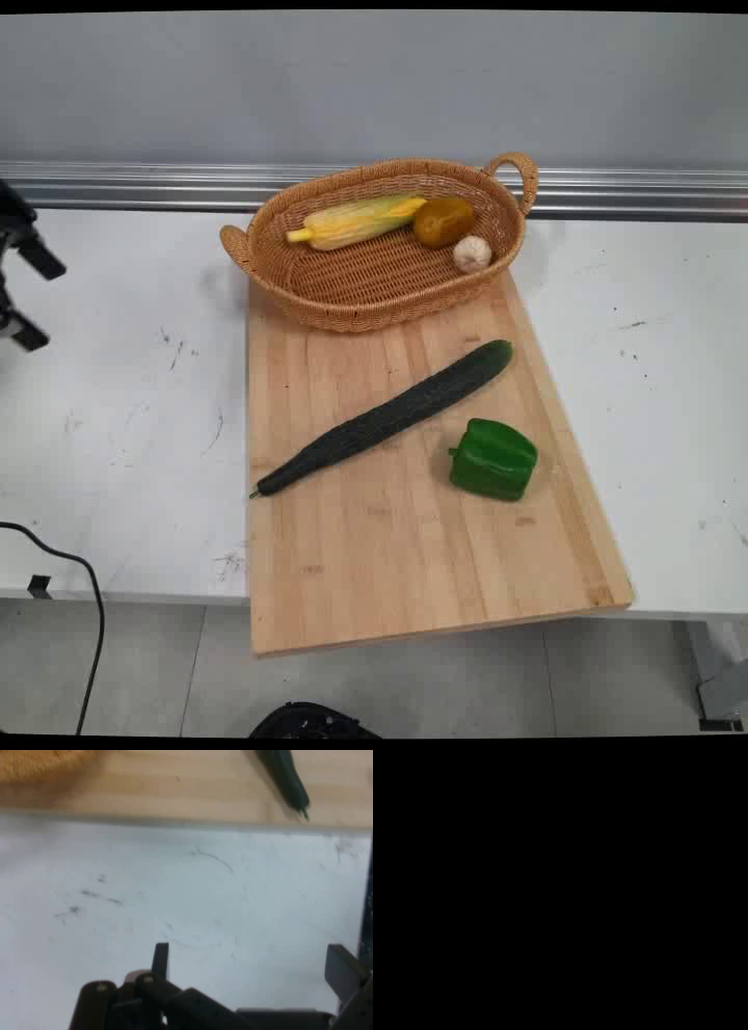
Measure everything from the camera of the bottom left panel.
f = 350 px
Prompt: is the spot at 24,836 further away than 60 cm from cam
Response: No

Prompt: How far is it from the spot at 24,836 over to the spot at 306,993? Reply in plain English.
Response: distance from the spot at 24,836 to the spot at 306,993 is roughly 35.1 cm

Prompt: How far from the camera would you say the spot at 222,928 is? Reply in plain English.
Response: The spot at 222,928 has a depth from the camera of 39.0 cm.

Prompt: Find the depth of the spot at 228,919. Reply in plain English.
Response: The distance from the camera to the spot at 228,919 is 39.1 cm.

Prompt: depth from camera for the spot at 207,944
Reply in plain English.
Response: From the viewpoint of this photo, the spot at 207,944 is 38.7 cm away.

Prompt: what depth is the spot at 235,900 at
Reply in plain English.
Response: From the look of it, the spot at 235,900 is 39.4 cm from the camera.

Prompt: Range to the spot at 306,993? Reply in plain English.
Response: The spot at 306,993 sits 38.6 cm from the camera.

